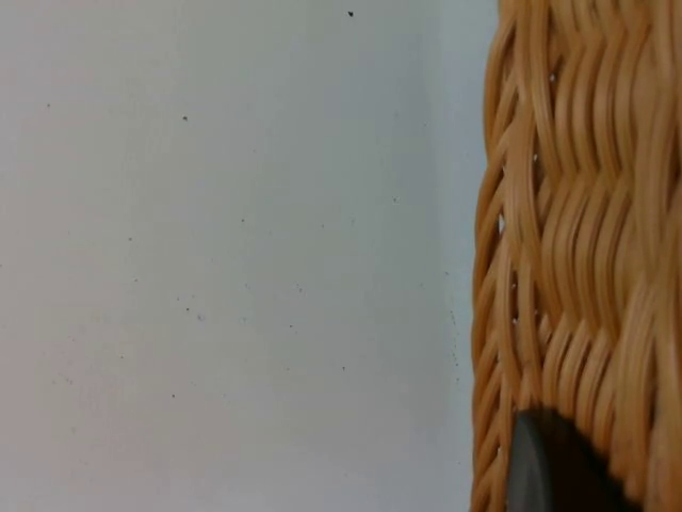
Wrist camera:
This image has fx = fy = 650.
[request] What is the true 3D distance from the point at x=252, y=46 to the point at x=342, y=222?
(A) 8.5 cm
(B) 4.4 cm
[reply] (A)
[request] Where along the depth axis is the point at x=127, y=202, counting from the camera?
(A) 13.0 cm
(B) 106.1 cm
(C) 26.1 cm
(D) 52.6 cm
[reply] (C)
[request] The point at x=377, y=77 closer than 24 cm to the lens?
(A) Yes
(B) No
[reply] (B)
[request] Measure the point at x=36, y=238 to the point at x=19, y=424, straight line.
(A) 1.7 cm
(B) 7.0 cm
(C) 3.4 cm
[reply] (B)
[request] What distance separates the point at x=36, y=238 from the camera?
(A) 24.7 cm
(B) 11.5 cm
[reply] (A)
[request] Can you tell how far the point at x=196, y=430 is from the camera?
(A) 27.8 cm
(B) 13.6 cm
[reply] (A)
